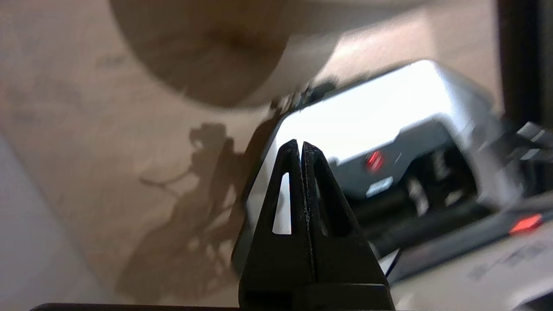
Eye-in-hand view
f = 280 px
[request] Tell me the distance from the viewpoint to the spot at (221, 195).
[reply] About 78.5 centimeters.
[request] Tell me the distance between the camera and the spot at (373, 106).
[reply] Roughly 45.5 centimeters.
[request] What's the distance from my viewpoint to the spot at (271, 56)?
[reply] I'd say 69.2 centimeters.
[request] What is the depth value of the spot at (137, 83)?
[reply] It's 68.1 centimeters away.
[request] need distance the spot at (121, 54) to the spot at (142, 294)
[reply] 67.0 centimeters
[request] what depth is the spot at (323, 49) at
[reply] Approximately 70.1 centimeters.
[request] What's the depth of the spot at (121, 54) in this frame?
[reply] 66.0 centimeters from the camera.
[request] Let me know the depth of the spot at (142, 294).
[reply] Depth: 83.6 centimeters.
